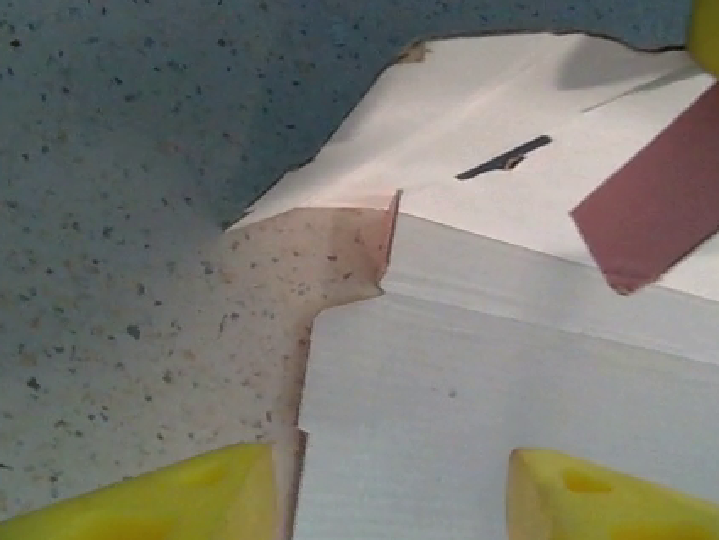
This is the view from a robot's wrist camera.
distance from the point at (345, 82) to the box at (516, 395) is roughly 12.5 cm
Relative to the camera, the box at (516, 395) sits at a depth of 23.5 cm.
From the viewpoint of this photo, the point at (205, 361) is 19.3 cm away.
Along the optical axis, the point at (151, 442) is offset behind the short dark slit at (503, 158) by 2.6 cm.
